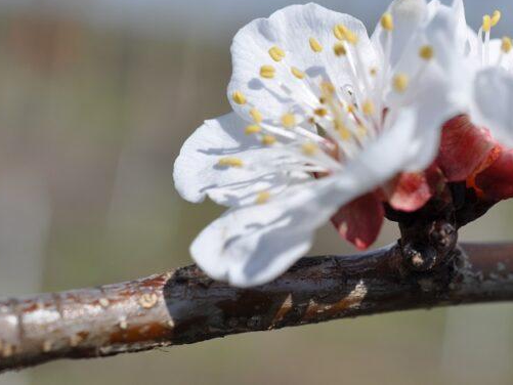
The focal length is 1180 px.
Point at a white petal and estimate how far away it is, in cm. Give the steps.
Position in the image: (267, 233)
Opposite edges: (202, 268), (357, 195)
Apparent size = √((357 − 202)² + (268 − 195)²) = 171 px
Actual size ≈ 1.4 cm
Depth = focal length × actual size ÷ apparent size = 1180 × 1.4 ÷ 171 = 9.7 cm
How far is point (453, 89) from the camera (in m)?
0.093
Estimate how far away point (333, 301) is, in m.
0.106
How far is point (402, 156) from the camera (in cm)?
9.2
